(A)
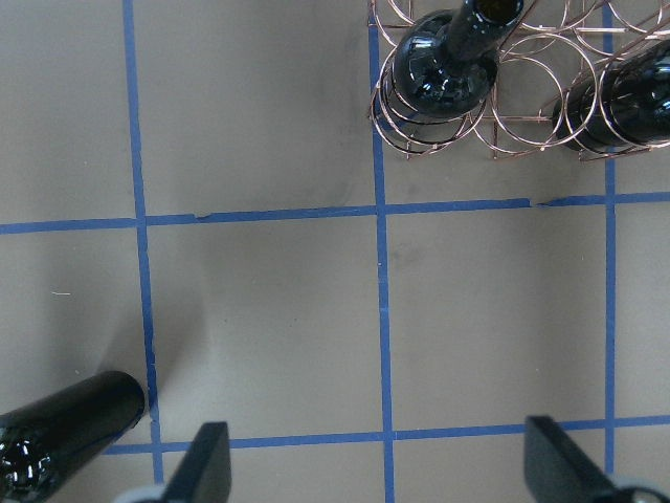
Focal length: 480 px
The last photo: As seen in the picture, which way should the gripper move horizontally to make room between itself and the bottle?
Right.
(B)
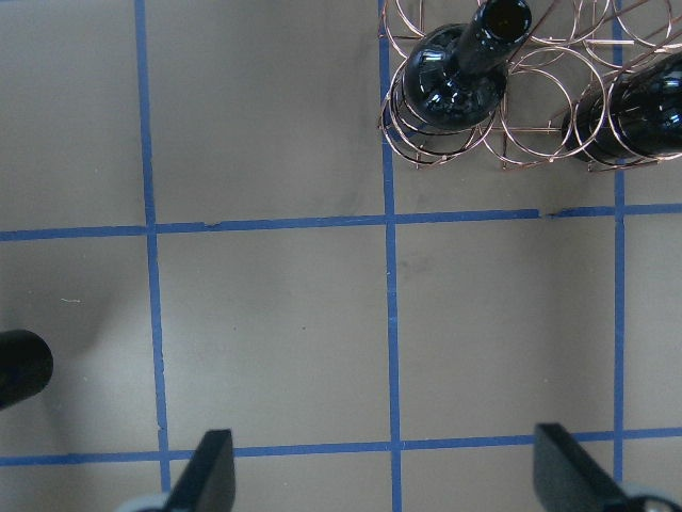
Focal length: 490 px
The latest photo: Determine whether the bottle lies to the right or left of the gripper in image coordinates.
Right.
